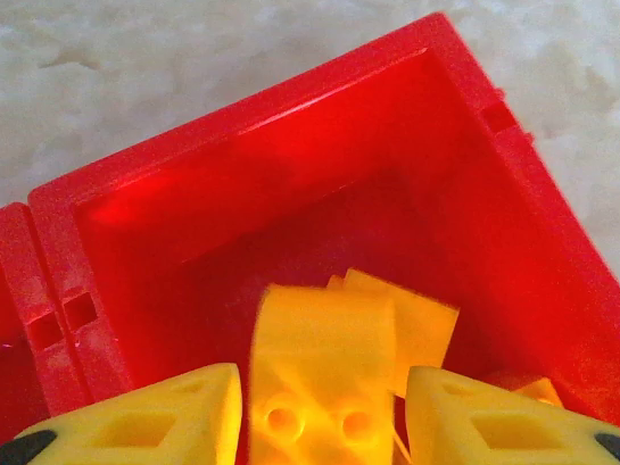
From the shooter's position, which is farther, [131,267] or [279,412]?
[131,267]

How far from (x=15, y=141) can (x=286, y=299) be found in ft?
0.58

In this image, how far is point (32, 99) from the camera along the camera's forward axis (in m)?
0.21

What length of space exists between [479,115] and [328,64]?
0.04m

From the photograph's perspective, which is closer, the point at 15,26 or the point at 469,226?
the point at 469,226

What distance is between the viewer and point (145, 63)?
21.1 cm

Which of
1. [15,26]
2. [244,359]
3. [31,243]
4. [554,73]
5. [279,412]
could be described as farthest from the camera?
[15,26]

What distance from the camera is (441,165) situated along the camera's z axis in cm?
14.2

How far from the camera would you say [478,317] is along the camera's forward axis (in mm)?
170

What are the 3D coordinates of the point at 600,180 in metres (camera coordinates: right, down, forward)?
(0.123, -0.022, 0.184)

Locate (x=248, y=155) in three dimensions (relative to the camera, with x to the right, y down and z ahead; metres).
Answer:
(-0.017, -0.021, 0.122)

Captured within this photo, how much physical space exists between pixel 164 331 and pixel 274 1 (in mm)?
165

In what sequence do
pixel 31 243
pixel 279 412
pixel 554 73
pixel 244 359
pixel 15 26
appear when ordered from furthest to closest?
pixel 15 26 > pixel 554 73 > pixel 244 359 > pixel 31 243 > pixel 279 412

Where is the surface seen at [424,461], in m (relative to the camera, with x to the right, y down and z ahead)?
(0.021, 0.041, 0.081)

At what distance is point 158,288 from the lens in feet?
0.48

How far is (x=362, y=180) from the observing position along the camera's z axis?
186 mm

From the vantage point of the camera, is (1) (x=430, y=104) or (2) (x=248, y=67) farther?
(2) (x=248, y=67)

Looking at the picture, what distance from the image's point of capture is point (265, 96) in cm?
11.6

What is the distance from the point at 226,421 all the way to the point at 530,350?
0.335ft

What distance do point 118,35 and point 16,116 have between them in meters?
0.06

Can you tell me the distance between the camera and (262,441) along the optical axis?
8.9 centimetres

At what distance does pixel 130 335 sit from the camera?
11.0cm

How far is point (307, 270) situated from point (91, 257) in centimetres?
8.8
